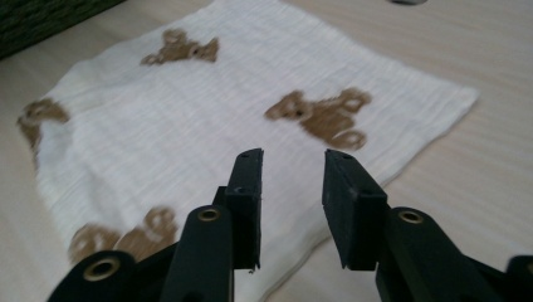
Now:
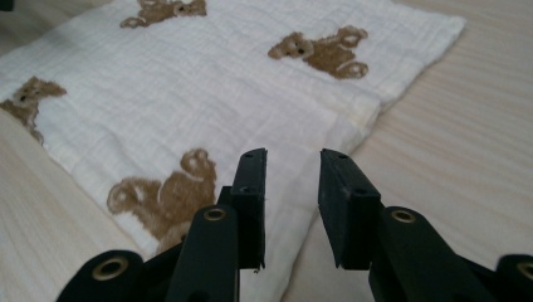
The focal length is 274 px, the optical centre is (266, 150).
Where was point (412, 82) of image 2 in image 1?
[412, 160]
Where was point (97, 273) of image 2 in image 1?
on the gripper
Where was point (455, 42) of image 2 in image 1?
[463, 116]
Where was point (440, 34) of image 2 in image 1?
[448, 106]
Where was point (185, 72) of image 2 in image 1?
[181, 126]
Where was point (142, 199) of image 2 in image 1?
hidden
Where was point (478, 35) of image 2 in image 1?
[488, 110]
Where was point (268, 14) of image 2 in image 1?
[272, 67]
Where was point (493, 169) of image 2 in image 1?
hidden
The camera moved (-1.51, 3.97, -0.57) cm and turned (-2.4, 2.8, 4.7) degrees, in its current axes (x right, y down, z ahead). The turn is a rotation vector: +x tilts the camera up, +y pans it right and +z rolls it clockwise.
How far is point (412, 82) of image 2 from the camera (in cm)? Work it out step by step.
Match in image 1: (412, 160)
Lens distortion: small
Corrected for the turn = (412, 160) rotated by (2.4, -2.8, -4.7) degrees = (395, 137)
Shift in y = 137 - 82 = 55 px
Pixels from centre = 137 - 150 = -13 px
Depth = (focal length · move down - pixels from centre · move ahead) / shift = (274 · 3.97 - (-13) · (-0.57)) / 55 = (1087.78 - 7.41) / 55 = 1080.37 / 55 = 19.6 cm
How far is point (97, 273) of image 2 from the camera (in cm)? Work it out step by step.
Match in image 1: it moves with the camera, so can't triangulate
Estimated depth ≈ 5.3 cm
